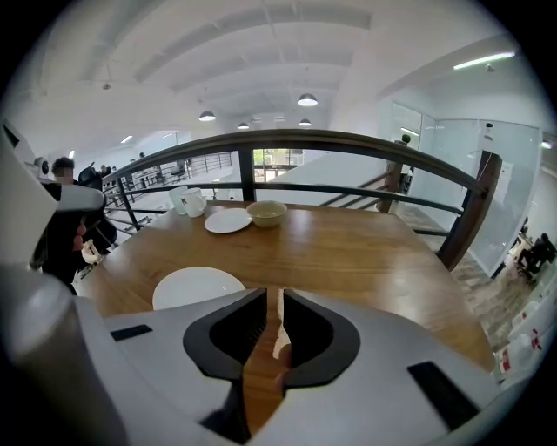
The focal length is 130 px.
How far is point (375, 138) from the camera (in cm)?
40.2
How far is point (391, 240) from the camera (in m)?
0.315
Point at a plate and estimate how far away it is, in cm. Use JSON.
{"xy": [229, 220], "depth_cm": 41.2}
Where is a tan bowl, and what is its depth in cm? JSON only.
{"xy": [267, 212], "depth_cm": 42.4}
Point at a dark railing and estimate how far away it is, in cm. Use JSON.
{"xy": [275, 138], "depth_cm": 46.5}
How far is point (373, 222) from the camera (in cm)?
40.3
